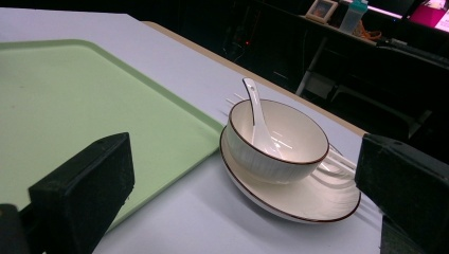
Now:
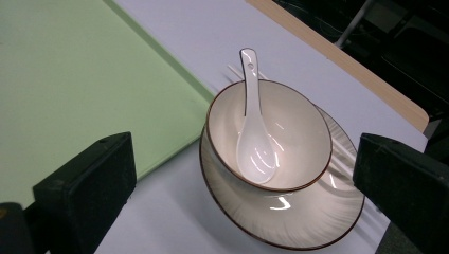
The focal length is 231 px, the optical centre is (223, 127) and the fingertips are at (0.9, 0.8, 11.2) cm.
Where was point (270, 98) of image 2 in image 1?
[269, 114]
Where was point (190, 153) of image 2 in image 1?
[207, 166]
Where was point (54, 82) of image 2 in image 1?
[76, 114]
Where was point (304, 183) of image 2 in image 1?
[309, 161]
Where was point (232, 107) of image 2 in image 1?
[242, 119]
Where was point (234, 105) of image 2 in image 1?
[244, 118]
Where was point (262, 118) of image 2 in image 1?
[266, 126]
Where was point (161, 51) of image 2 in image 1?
[167, 93]
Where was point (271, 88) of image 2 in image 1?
[269, 105]
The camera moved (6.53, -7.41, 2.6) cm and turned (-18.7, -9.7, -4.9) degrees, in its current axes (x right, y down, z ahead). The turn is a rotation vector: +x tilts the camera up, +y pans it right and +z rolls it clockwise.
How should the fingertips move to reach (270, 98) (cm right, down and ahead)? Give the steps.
Same point in image 1: (269, 114)
Lens distortion: small
With the camera's turn undone = (269, 114) rotated by (18.7, 9.7, 4.9) degrees = (322, 38)
Disparity in y = 38 - 98 = -60 px
Pixels from centre = 38 - 127 = -89 px
Depth = (focal length * move down - pixels from centre * move ahead) / disparity = (231 * (-7.41) - (-89) * 2.6) / (-60) = (-1711.71 - (-231.4)) / (-60) = -1480.31 / (-60) = 24.7 cm
Right of the camera = (x - centre x) * depth / focal length = (270 - 223) * 24.7 / 231 = 5.0 cm
Down from the camera = (y - centre y) * depth / focal length = (98 - 127) * 24.7 / 231 = -3.1 cm
Offset = (right, down, depth) - fingertips = (5.0, -3.1, 24.7) - (0.9, 0.8, 11.2) = (4.1, -3.9, 13.5) cm
Between the fingers? no
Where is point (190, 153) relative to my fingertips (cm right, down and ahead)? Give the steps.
Same point in image 1: (207, 166)
Lens distortion: small
With the camera's turn undone = (207, 166) rotated by (18.7, 9.7, 4.9) degrees = (246, 90)
Disparity in y = 90 - 153 = -63 px
Pixels from centre = 90 - 127 = -37 px
Depth = (focal length * move down - pixels from centre * move ahead) / disparity = (231 * (-7.41) - (-37) * 2.6) / (-63) = (-1711.71 - (-96.2)) / (-63) = -1615.51 / (-63) = 25.6 cm
Right of the camera = (x - centre x) * depth / focal length = (190 - 223) * 25.6 / 231 = -3.7 cm
Down from the camera = (y - centre y) * depth / focal length = (153 - 127) * 25.6 / 231 = 2.9 cm
Offset = (right, down, depth) - fingertips = (-3.7, 2.9, 25.6) - (0.9, 0.8, 11.2) = (-4.6, 2.1, 14.4) cm
Between the fingers? no
